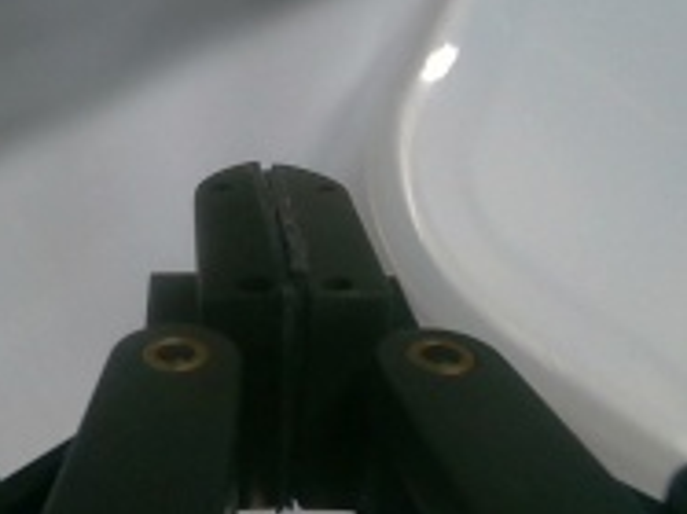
Operator: So how far away from us is the spot at (383, 379) in this picture? Answer in a sentence.
Robot: The depth of the spot at (383, 379) is 77 mm.
Operator: So how far away from us is the spot at (416, 365) in this picture? Answer in a sentence.
Robot: The depth of the spot at (416, 365) is 79 mm.
Operator: So how far away from us is the spot at (273, 89) in this picture? Answer in a sentence.
Robot: The depth of the spot at (273, 89) is 195 mm.
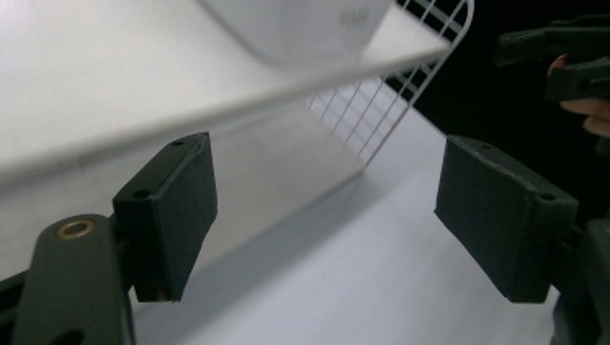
Operator: So how far away from us is the spot at (349, 303) in this picture? Answer in a sentence.
Robot: The depth of the spot at (349, 303) is 355 mm.
Operator: So how far away from us is the spot at (506, 200) in this picture? Answer in a sentence.
Robot: The depth of the spot at (506, 200) is 81 mm.
Operator: So how far away from us is the spot at (344, 272) in this picture? Answer in a sentence.
Robot: The depth of the spot at (344, 272) is 376 mm.
